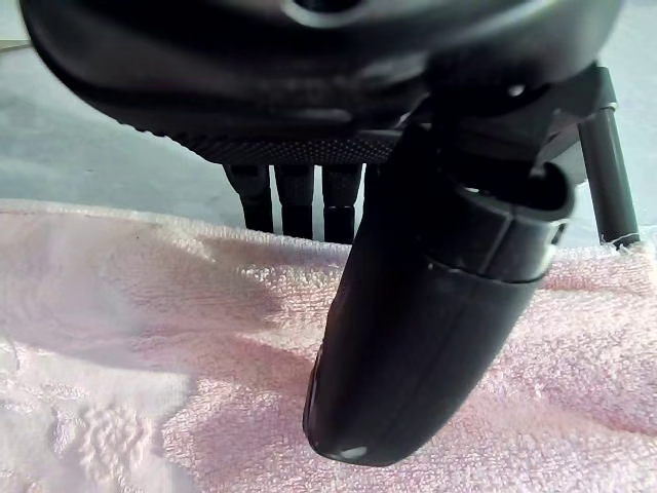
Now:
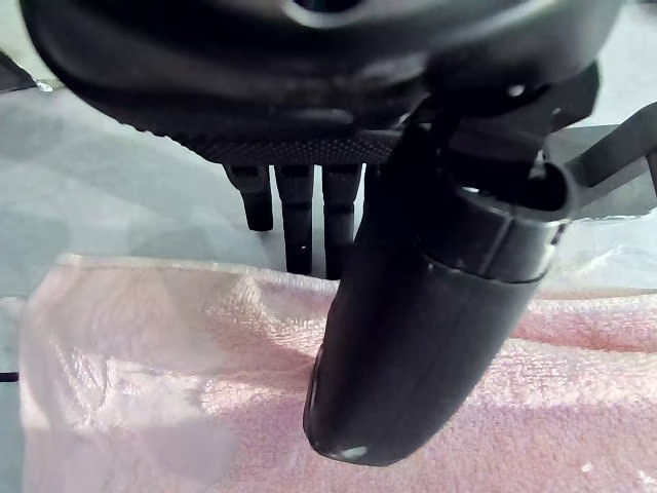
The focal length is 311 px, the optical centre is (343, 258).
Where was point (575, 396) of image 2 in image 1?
hidden
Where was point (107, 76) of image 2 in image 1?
on the gripper
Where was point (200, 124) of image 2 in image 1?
on the gripper
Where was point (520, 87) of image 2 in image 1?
on the gripper
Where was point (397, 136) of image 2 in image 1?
on the gripper
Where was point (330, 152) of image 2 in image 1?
on the gripper
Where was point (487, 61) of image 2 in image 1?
on the gripper
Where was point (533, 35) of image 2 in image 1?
on the gripper
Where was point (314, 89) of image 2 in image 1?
on the gripper
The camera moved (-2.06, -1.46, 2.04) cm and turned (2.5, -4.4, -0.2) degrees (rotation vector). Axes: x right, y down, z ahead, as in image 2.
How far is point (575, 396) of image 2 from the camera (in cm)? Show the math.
In image 1: hidden, so can't triangulate
Estimated depth ≈ 10.5 cm
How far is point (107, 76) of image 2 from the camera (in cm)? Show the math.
In image 1: it moves with the camera, so can't triangulate
Estimated depth ≈ 4.5 cm
